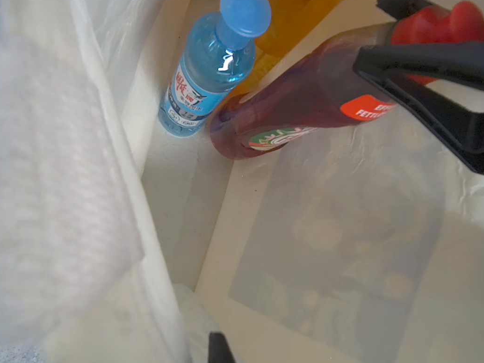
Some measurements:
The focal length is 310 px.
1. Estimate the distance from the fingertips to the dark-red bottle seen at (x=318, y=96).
Roughly 0.140 m.
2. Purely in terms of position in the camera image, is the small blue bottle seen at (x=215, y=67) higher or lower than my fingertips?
Higher.
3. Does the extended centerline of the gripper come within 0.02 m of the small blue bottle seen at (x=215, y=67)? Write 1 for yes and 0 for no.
0
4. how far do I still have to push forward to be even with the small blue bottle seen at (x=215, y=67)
Roughly 0.152 m.
